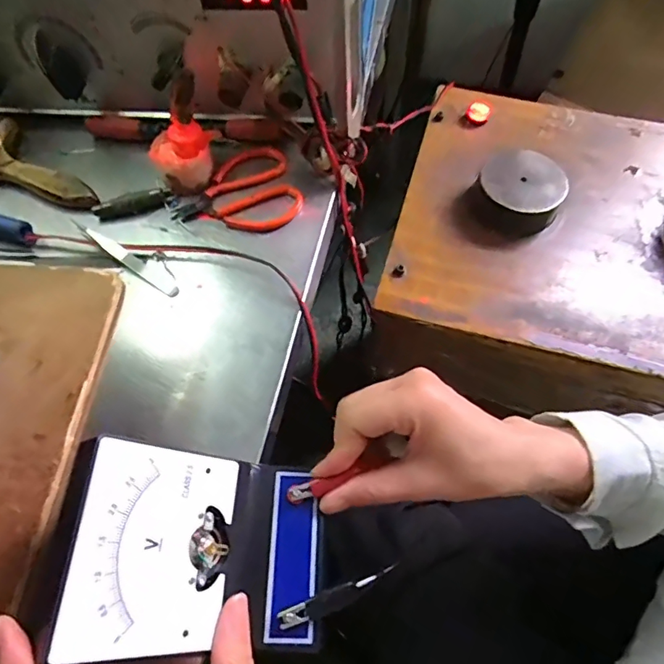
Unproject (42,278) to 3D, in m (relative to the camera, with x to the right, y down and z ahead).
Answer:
(-0.229, -0.043, 0.378)

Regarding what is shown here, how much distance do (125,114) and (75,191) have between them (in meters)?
0.10

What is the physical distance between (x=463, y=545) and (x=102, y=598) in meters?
0.33

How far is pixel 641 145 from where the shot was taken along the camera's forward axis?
587mm

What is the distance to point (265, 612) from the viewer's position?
258 millimetres

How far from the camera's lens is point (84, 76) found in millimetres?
426

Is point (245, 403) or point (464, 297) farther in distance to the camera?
point (464, 297)

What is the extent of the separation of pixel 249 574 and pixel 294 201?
0.942 feet

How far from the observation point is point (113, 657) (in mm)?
205

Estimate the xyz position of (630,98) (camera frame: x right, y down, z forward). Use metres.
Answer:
(0.661, -0.517, 1.058)

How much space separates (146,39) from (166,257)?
0.18 m

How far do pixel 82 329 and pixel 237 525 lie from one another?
0.19 metres

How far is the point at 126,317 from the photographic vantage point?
361mm

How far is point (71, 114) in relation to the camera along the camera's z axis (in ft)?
1.53

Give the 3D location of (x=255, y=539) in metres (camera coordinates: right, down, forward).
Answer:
(-0.043, 0.118, 0.271)

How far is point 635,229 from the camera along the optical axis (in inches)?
20.87

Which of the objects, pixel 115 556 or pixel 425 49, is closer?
pixel 115 556

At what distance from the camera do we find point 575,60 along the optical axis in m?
1.10

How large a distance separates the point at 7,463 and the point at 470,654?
15.47 inches

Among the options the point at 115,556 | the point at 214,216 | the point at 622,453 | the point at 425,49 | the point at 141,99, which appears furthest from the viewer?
the point at 425,49

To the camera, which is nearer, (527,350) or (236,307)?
(236,307)

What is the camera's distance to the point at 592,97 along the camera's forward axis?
3.682ft

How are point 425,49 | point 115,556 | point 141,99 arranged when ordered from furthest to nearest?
1. point 425,49
2. point 141,99
3. point 115,556
